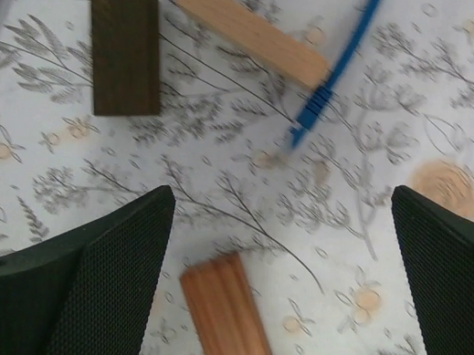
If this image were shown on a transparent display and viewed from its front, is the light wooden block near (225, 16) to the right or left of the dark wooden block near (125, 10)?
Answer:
right
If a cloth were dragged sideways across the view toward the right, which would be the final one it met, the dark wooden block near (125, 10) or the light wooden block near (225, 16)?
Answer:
the light wooden block
